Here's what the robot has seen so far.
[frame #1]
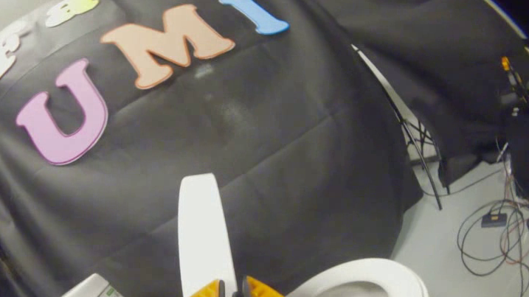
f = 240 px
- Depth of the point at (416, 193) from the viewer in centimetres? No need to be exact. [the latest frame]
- ~97 centimetres.
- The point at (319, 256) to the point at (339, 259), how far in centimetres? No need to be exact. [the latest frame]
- ~9 centimetres.
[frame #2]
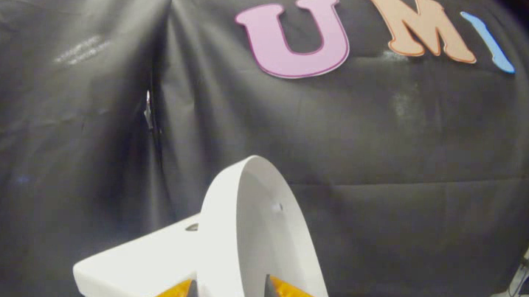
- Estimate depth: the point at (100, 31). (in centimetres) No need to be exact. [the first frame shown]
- ~59 centimetres.
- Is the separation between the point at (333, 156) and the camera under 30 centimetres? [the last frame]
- No.
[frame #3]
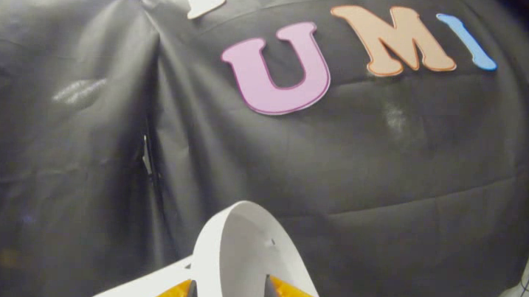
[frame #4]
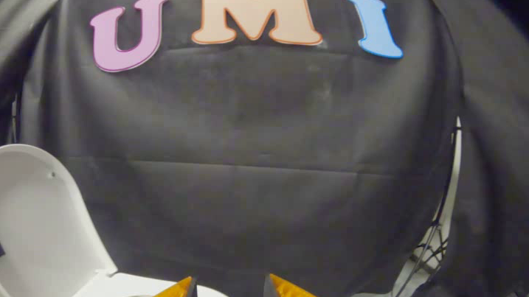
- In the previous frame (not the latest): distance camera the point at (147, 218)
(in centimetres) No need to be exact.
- ~53 centimetres.
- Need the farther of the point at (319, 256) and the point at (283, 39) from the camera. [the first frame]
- The point at (283, 39).
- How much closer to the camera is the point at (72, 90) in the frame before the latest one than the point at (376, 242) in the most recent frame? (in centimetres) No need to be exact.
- 23 centimetres.
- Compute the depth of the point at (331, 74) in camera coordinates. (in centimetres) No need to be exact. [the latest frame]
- ~63 centimetres.
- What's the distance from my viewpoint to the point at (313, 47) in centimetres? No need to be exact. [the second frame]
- ~63 centimetres.
